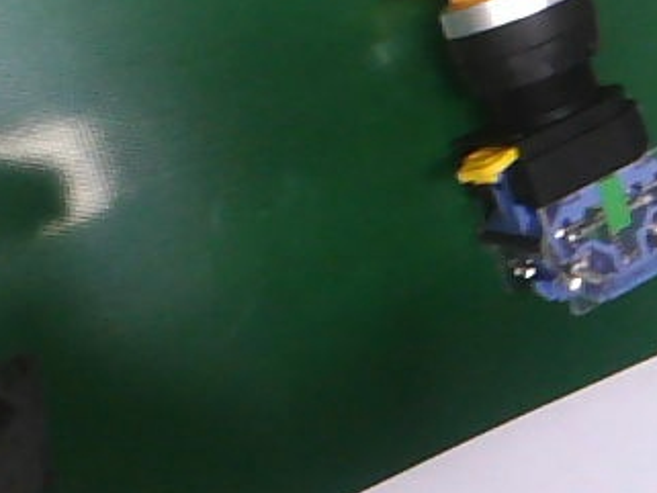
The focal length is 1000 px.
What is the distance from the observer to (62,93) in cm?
18.3

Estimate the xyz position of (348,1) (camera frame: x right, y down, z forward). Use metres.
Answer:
(0.004, -0.047, 0.189)

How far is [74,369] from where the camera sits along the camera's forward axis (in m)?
0.191

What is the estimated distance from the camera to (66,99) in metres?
0.183

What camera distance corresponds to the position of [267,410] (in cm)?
20.2

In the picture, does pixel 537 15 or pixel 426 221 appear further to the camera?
pixel 426 221

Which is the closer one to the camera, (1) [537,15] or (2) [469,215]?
(1) [537,15]

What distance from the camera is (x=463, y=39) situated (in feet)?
0.597

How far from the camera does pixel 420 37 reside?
19.5cm

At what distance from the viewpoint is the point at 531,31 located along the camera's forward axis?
0.174 metres

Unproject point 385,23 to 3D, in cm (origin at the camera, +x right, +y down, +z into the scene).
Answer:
(1.1, -4.3, 19.2)

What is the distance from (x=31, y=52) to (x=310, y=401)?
85 mm

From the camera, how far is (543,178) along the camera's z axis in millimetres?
181

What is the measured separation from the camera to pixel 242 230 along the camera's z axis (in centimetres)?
19.3

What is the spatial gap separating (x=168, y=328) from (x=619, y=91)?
0.316 feet

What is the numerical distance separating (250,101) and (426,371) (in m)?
0.066

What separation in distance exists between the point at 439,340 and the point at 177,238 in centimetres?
5.8

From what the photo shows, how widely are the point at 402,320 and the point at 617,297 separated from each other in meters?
0.048

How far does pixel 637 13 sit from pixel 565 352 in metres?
0.074

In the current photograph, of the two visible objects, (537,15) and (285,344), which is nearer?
(537,15)

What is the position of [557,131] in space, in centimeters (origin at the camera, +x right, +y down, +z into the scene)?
(4.2, -2.1, 18.0)
